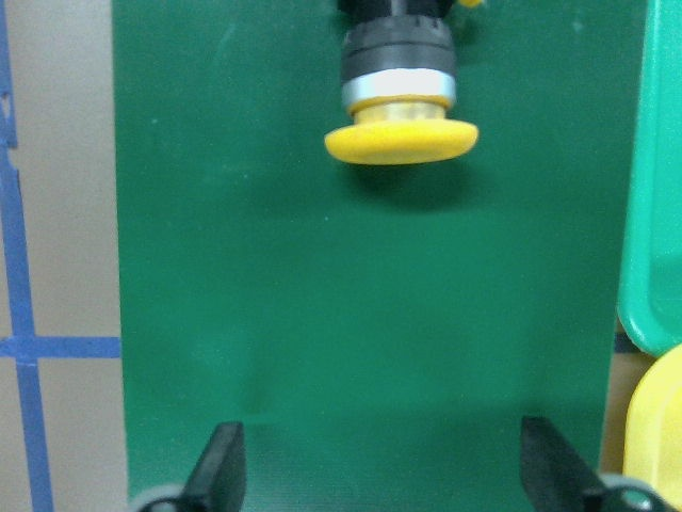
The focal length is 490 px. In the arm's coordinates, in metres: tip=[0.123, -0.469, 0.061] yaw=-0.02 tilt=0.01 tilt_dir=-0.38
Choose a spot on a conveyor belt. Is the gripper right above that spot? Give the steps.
Conveyor belt: pixel (266, 319)
Where the gripper would land: (380, 438)
Gap right in the picture: about -0.035 m
Gap up in the picture: about 0.041 m
Picture right, in the arm's axes = (cos(yaw), sin(yaw)) = (cos(-0.02), sin(-0.02)) = (1.000, -0.020)
Picture up, in the arm's axes = (-sin(yaw), cos(yaw)) = (0.020, 1.000)
Move = gap right * picture right + gap up * picture up = -0.035 * (1.000, -0.020) + 0.041 * (0.020, 1.000) = (-0.034, 0.042) m
Target = tip + move = (0.123, -0.469) + (-0.034, 0.042) = (0.089, -0.427) m
Length of the move = sqrt((-0.034)^2 + 0.042^2) = 0.054 m
Lined up (within 0.02 m)? 0.054 >= 0.02, so no
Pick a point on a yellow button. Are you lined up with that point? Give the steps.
Yellow button: pixel (400, 139)
Where the gripper would land: (380, 438)
Gap right in the picture: about 0.002 m
Gap up in the picture: about 0.090 m
Picture right, in the arm's axes = (cos(yaw), sin(yaw)) = (cos(-0.02), sin(-0.02)) = (1.000, -0.020)
Picture up, in the arm's axes = (-sin(yaw), cos(yaw)) = (0.020, 1.000)
Move = gap right * picture right + gap up * picture up = 0.002 * (1.000, -0.020) + 0.090 * (0.020, 1.000) = (0.004, 0.090) m
Target = tip + move = (0.123, -0.469) + (0.004, 0.090) = (0.127, -0.379) m
Length of the move = sqrt(0.004^2 + 0.090^2) = 0.090 m
Lined up (within 0.02 m)? 0.090 >= 0.02, so no
